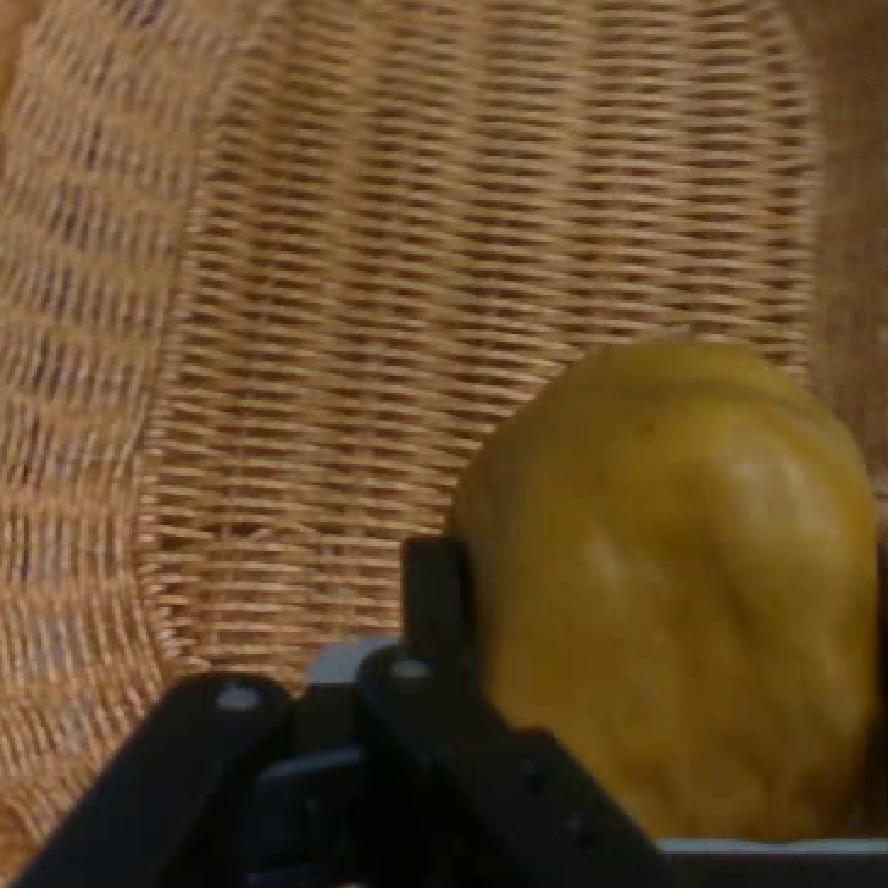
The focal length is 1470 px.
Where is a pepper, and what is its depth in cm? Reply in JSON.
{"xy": [681, 579], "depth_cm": 14.9}
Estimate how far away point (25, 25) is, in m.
0.397
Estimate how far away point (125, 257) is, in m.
0.409
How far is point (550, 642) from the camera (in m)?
0.151
